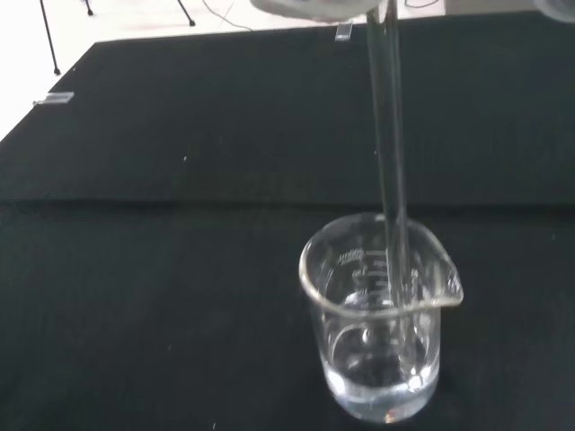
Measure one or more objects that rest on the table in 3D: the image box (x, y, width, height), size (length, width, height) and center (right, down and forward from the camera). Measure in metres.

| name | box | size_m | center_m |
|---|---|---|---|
| clear glass beaker | [299, 214, 164, 209] | [0.067, 0.066, 0.101] | [0.047, 0.056, 0.285] |

